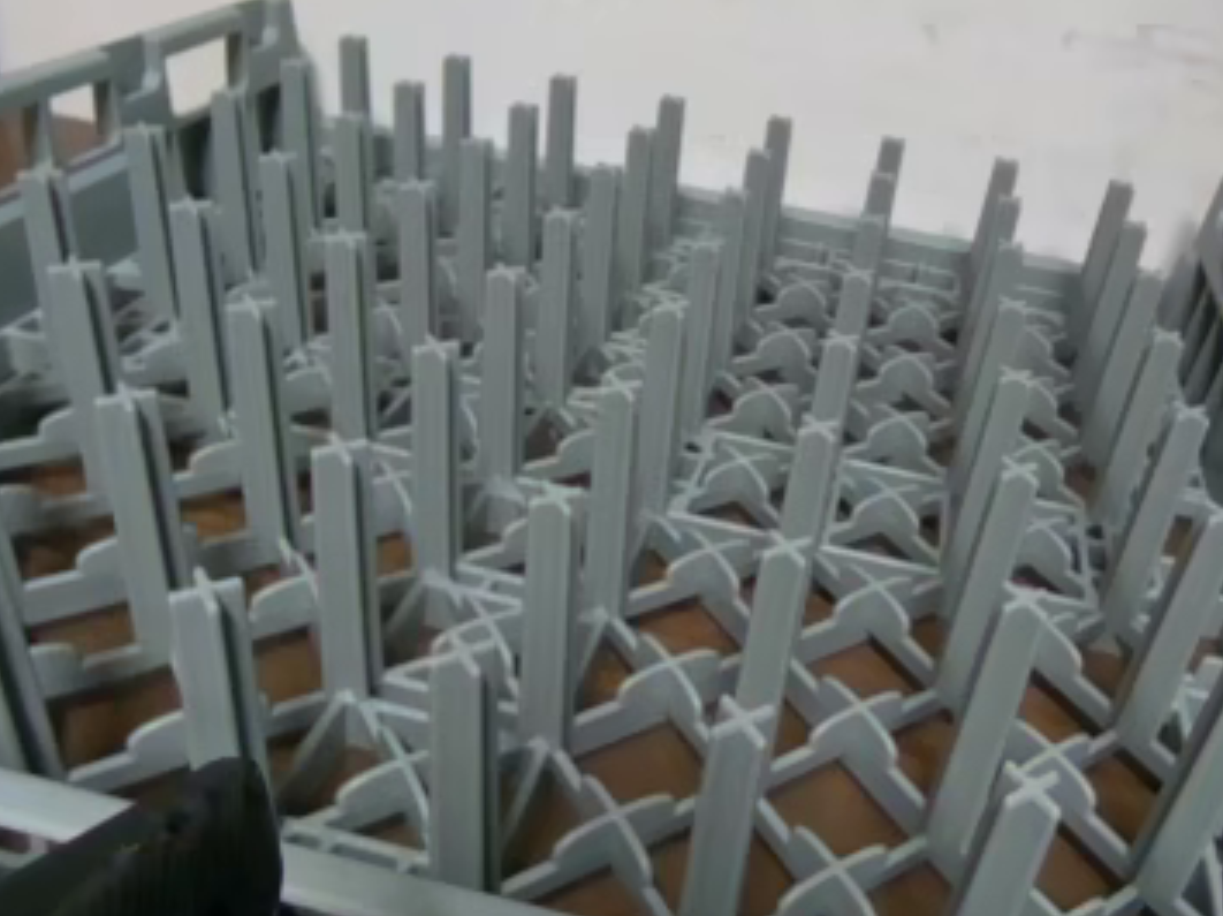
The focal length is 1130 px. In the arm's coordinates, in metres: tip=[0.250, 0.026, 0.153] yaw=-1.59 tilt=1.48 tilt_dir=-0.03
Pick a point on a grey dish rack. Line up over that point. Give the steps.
Grey dish rack: at (637, 603)
Spot straight below the gripper: below the image
Offset right in the image: about -0.016 m
Offset up in the image: about 0.210 m
Image right, in the arm's axes = (cos(yaw), sin(yaw)) = (cos(-1.59), sin(-1.59)) = (-0.019, -1.000)
Image up, in the arm's axes = (-sin(yaw), cos(yaw)) = (1.000, -0.019)
Move = offset right * image right + offset up * image up = -0.016 * (-0.019, -1.000) + 0.210 * (1.000, -0.019) = (0.210, 0.012) m
Goal = tip + move = (0.250, 0.026) + (0.210, 0.012) = (0.460, 0.038) m
Length of the move = sqrt(0.210^2 + 0.012^2) = 0.210 m
Lined up before moving (within 0.02 m)? 0.210 >= 0.02, so no
